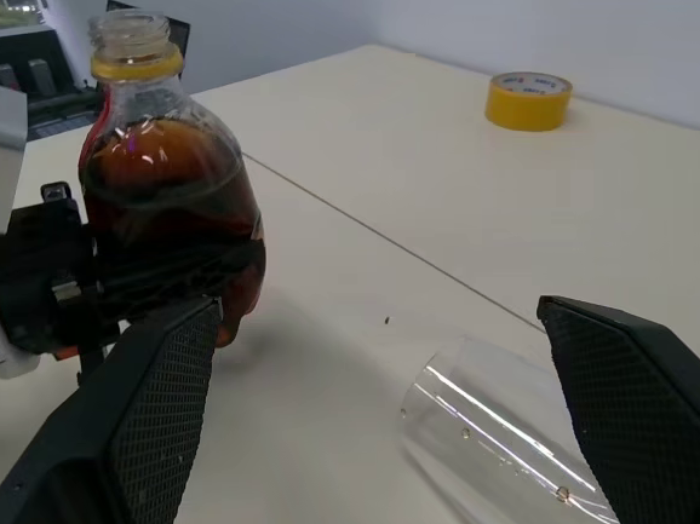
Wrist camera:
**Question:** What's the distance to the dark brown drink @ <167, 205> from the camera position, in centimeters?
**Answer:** 17.6cm

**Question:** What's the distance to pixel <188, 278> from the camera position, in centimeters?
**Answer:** 18.5cm

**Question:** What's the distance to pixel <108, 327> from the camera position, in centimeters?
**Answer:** 18.0cm

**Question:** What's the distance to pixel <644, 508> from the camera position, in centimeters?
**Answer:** 7.0cm

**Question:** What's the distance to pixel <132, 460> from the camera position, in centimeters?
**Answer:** 6.0cm

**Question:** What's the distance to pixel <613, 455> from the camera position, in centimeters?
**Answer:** 7.8cm

